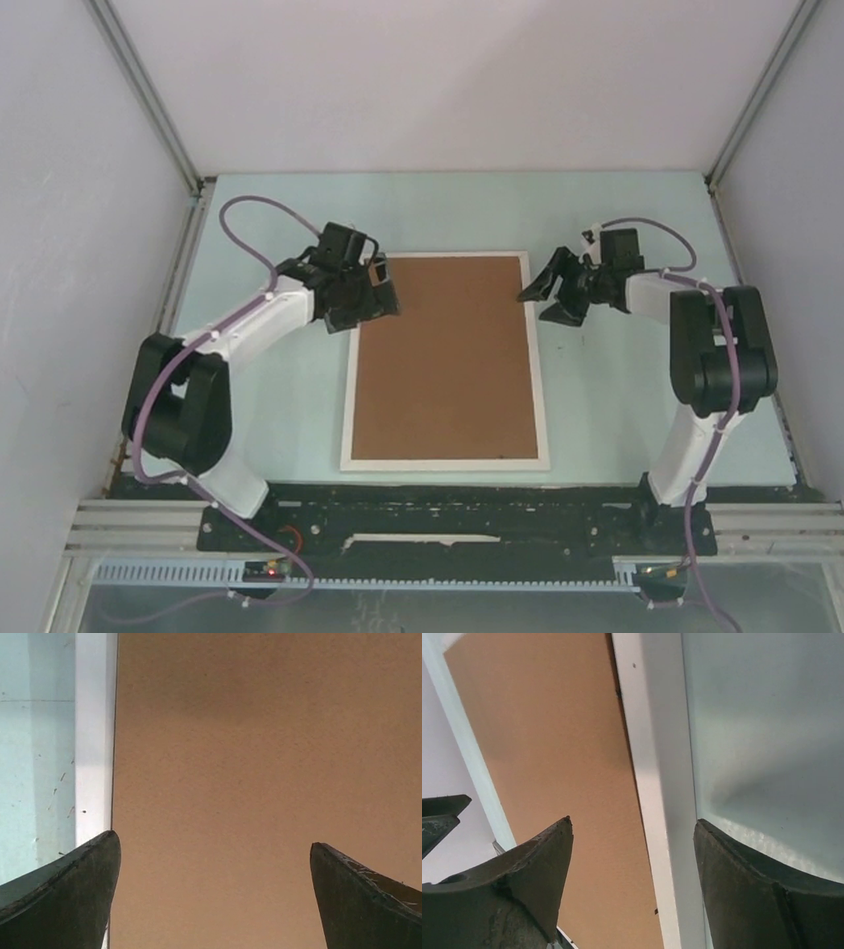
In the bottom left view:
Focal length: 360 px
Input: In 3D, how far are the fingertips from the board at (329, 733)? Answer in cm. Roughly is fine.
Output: Straight-line range from the fingertips to the board at (329, 733): 11 centimetres.
